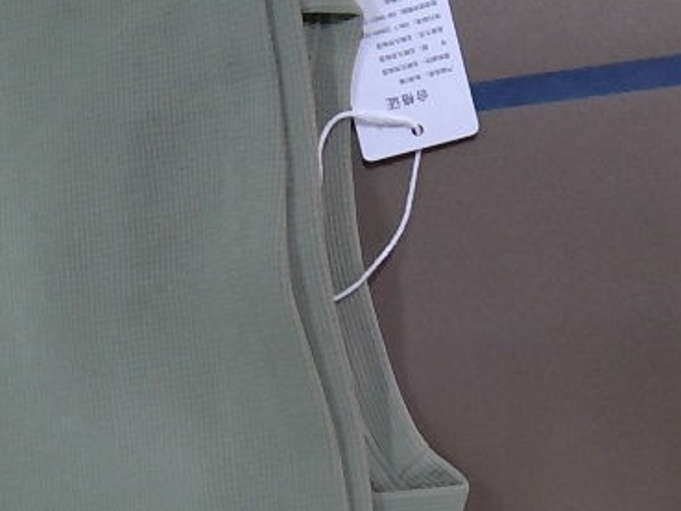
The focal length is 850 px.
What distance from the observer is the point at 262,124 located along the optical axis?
292mm

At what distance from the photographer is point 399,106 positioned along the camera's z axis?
0.290 meters

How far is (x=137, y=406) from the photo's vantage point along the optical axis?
292mm

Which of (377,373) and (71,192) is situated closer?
(377,373)

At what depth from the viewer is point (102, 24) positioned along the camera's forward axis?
30.9 centimetres

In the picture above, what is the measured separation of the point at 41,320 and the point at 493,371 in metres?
0.155

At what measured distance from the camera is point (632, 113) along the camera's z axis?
10.87 inches

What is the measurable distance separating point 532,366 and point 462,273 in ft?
0.126

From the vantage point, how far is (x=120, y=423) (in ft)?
0.961

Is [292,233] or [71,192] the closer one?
[292,233]

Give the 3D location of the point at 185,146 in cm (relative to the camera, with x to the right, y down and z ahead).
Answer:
(-5.1, -3.6, 29.8)

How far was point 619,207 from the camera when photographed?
27.4cm

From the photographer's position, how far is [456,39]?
289 mm

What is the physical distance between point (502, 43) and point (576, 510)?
0.156 m

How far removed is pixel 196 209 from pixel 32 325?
70mm

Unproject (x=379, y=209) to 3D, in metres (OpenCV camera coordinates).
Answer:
(0.013, -0.015, 0.289)

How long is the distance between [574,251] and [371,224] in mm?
68

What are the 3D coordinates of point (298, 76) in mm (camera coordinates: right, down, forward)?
(-14, -59, 291)

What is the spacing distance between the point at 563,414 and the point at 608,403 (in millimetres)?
15

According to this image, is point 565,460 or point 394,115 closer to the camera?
point 565,460

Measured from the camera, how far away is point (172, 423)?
289mm
